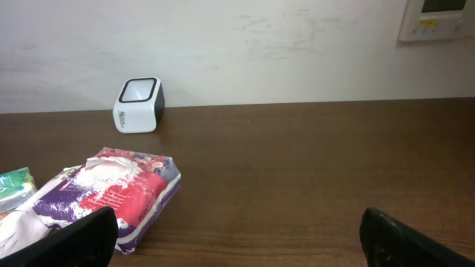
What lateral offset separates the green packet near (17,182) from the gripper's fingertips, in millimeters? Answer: Left 299 millimeters.
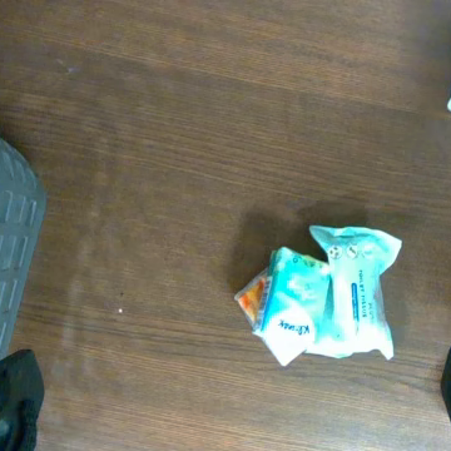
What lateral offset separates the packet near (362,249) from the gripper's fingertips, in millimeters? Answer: Right 102 millimeters.
